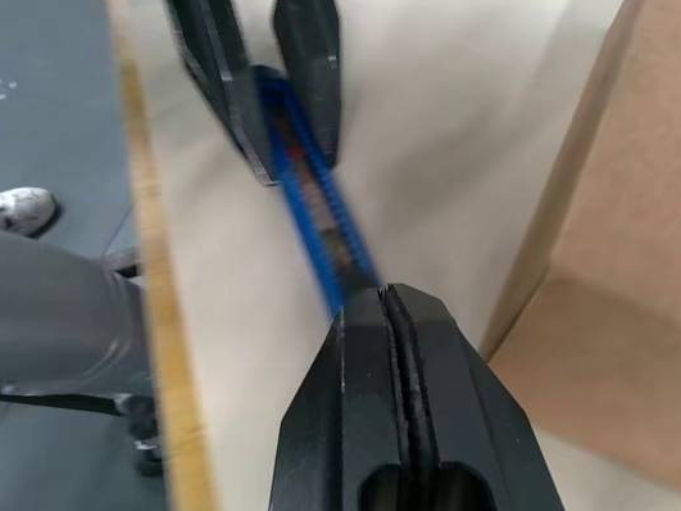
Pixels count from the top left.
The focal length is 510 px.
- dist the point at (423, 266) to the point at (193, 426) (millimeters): 65
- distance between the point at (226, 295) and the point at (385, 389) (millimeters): 68
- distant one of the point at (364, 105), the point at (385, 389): point at (364, 105)
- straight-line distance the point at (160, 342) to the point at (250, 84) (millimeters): 69
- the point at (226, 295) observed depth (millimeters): 122
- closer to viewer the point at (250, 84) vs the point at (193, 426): point at (193, 426)
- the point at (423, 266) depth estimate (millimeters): 125
